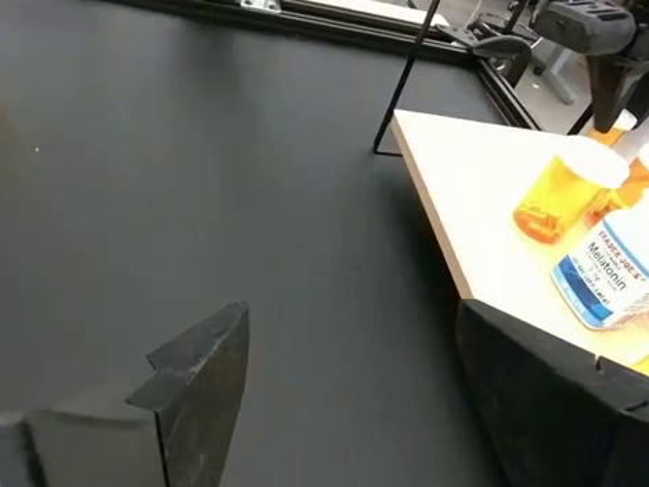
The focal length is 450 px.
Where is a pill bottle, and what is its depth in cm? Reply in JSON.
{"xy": [586, 169], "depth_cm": 28.6}
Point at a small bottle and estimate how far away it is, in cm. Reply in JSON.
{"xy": [631, 263], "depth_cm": 24.4}
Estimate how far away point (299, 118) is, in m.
0.436
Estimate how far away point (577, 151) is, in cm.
29.5
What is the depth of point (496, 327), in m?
0.087
